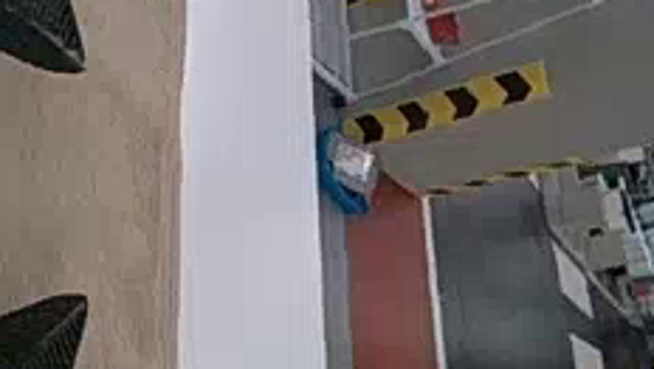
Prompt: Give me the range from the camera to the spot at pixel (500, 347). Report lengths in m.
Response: approximately 3.86 m

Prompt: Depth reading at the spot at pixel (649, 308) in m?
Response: approximately 13.32 m

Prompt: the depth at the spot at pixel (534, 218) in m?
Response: approximately 5.85 m

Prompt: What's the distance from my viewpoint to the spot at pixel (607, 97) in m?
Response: approximately 2.22 m

